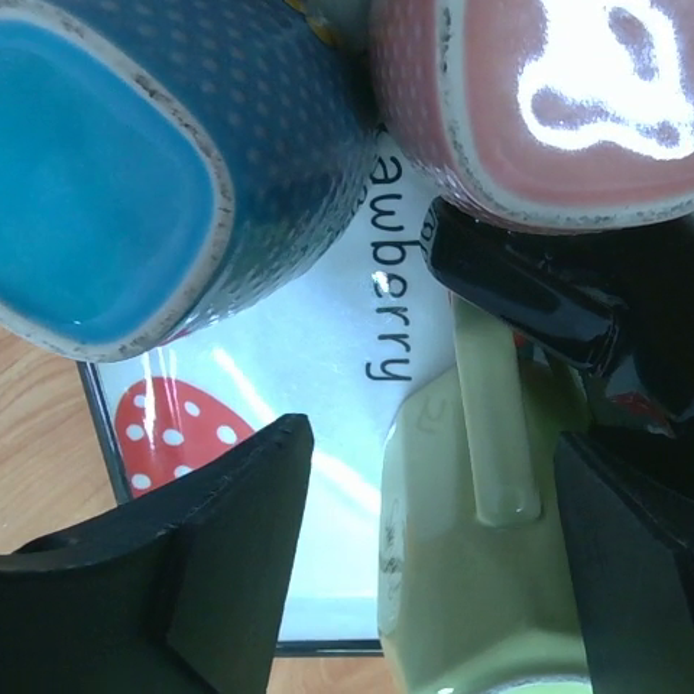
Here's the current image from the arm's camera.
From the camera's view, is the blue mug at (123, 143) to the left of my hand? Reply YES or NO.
YES.
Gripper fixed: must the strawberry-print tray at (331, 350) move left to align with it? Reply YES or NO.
NO.
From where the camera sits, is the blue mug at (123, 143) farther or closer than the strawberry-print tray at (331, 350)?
Closer.
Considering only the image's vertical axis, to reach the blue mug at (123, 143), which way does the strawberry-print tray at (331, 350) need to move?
Up.
